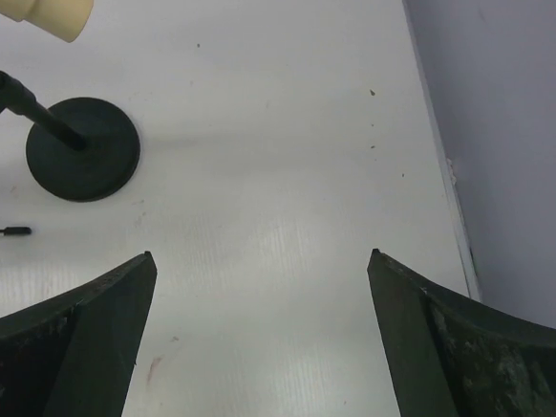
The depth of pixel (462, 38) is 436 mm.
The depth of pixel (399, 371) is 112 mm.
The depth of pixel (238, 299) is 391 mm.
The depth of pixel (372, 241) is 418 mm.
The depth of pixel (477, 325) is 76 mm.
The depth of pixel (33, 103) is 294 mm.
